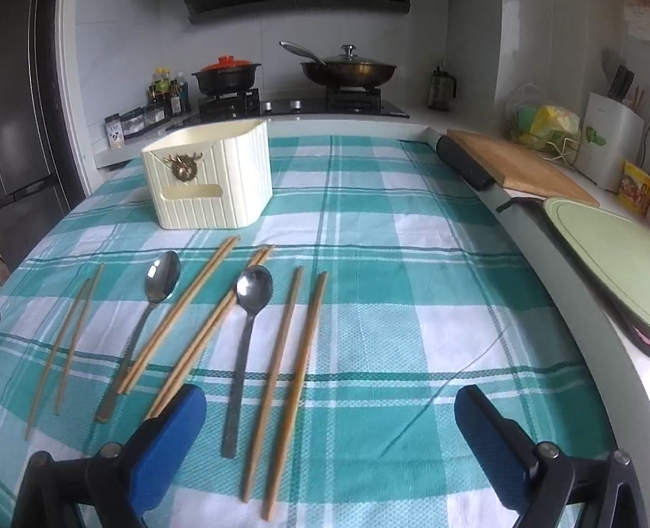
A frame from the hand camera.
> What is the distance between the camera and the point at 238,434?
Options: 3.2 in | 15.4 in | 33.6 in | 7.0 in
7.0 in
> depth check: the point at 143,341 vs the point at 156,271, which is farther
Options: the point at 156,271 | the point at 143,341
the point at 156,271
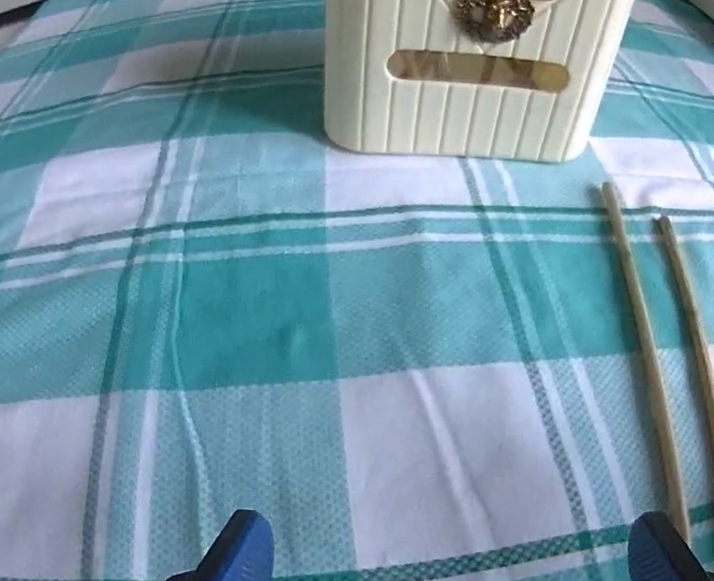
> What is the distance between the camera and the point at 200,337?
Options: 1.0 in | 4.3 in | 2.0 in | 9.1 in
9.1 in
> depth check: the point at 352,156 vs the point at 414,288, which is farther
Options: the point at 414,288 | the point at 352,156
the point at 352,156
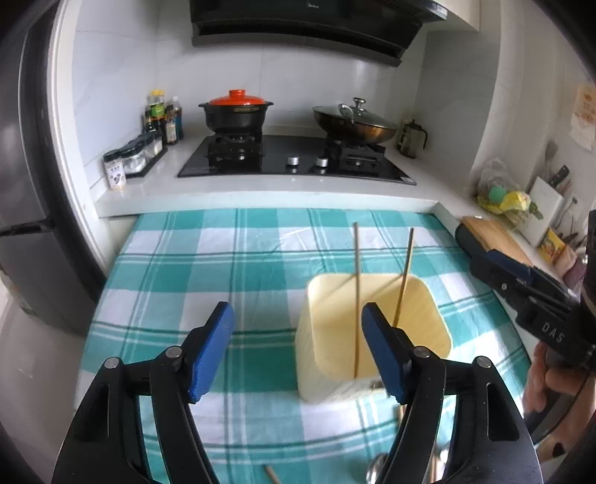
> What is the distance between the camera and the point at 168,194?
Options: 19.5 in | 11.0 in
19.5 in
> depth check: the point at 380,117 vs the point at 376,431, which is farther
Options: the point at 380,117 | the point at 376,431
the point at 380,117
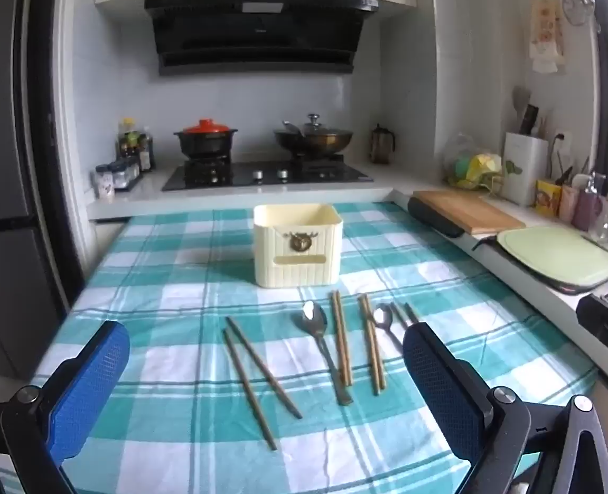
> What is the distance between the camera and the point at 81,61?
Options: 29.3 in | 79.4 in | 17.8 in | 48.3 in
29.3 in
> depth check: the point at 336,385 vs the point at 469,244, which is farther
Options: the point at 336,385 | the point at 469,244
the point at 469,244
